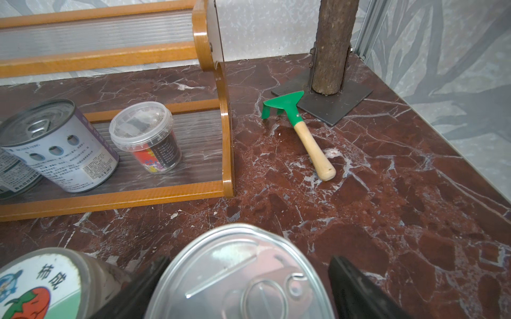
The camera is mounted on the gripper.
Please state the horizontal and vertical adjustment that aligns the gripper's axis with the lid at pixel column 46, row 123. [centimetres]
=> 22.0 cm left; 3.5 cm up
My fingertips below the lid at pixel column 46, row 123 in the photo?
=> Yes
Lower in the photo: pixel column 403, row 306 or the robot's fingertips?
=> Pixel column 403, row 306
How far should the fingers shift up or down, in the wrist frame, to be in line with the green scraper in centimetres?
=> 3.7 cm up
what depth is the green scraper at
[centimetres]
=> Approx. 29.1 cm
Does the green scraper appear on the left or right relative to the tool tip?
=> Right
